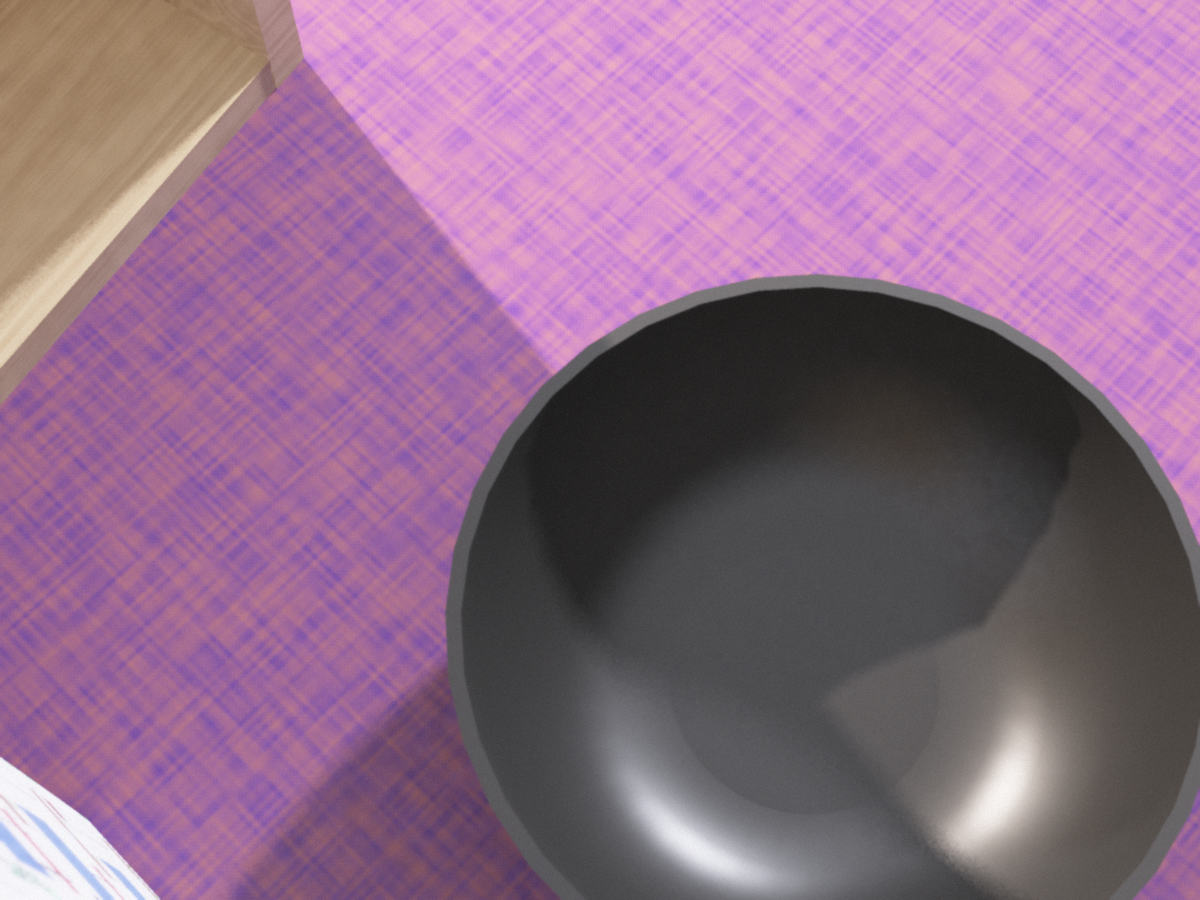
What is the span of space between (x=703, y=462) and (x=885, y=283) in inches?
2.23

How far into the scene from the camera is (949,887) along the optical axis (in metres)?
0.348

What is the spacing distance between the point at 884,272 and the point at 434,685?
0.144 metres

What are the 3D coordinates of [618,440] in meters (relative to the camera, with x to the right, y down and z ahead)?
(0.004, -0.002, 0.372)

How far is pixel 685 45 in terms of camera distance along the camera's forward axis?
43.9 cm

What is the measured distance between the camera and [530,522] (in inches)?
14.19

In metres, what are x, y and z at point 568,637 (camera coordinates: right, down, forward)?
(-0.007, 0.039, 0.367)

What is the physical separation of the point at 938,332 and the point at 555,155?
4.45 inches

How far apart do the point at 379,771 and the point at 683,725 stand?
0.065 metres

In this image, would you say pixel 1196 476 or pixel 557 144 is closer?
pixel 1196 476

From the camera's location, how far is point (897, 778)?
36.5 cm

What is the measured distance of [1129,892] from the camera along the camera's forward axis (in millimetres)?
313

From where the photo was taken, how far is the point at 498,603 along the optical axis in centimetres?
35.2

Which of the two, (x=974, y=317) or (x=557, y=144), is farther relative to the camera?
(x=557, y=144)

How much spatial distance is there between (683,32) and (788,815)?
19.7 centimetres

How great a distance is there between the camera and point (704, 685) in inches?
14.66

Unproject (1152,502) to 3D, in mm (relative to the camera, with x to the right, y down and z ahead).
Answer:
(109, 10, 345)

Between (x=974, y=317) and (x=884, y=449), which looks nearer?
(x=974, y=317)

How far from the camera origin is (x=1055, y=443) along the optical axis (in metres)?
0.363

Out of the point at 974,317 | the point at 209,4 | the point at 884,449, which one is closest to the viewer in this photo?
the point at 974,317

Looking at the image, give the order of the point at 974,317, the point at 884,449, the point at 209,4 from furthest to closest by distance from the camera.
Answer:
1. the point at 209,4
2. the point at 884,449
3. the point at 974,317

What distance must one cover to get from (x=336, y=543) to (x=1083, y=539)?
16.0 cm

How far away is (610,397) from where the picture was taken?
0.365 m
